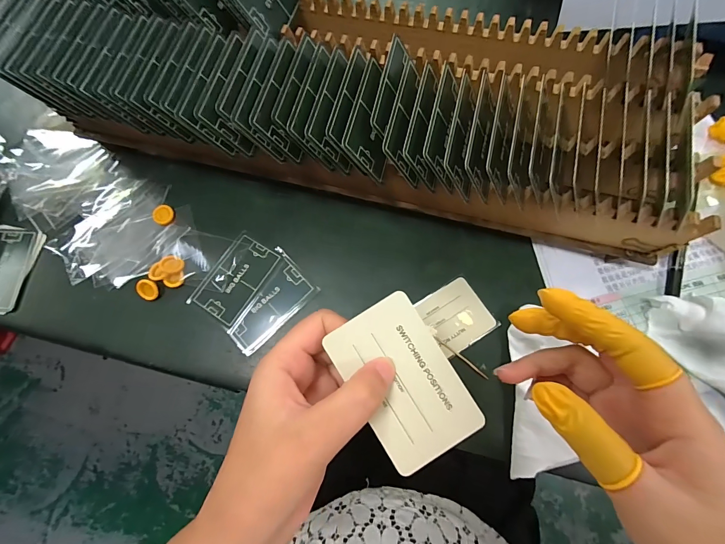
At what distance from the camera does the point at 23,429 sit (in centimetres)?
100.9

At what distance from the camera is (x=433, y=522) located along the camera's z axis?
33.5 cm

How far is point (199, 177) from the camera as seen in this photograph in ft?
1.15

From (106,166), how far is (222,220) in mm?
148

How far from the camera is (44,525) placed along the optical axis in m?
0.94

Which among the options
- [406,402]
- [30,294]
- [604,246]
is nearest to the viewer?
[406,402]

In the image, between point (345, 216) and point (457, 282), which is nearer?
point (457, 282)

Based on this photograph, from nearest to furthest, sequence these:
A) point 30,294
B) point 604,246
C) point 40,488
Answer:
point 604,246 → point 30,294 → point 40,488

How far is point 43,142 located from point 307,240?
0.33 meters

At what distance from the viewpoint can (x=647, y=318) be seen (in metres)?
0.29

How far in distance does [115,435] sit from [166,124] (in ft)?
3.70

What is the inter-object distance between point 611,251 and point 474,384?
17.1 cm

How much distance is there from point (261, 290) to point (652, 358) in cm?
28.1

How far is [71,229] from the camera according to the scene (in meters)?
0.33

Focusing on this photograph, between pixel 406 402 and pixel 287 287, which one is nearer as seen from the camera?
pixel 406 402

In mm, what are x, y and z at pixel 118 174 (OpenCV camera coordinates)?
(-264, -105, 357)

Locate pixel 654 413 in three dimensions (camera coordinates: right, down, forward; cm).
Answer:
(13.6, 6.6, 15.3)

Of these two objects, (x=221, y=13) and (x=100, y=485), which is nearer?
(x=221, y=13)

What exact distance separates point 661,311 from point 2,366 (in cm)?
166.6

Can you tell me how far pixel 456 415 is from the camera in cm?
17.7

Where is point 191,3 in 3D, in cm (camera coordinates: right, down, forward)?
(-14.4, -22.6, 27.8)

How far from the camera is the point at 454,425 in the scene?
6.96 inches

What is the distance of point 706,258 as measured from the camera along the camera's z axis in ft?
1.00
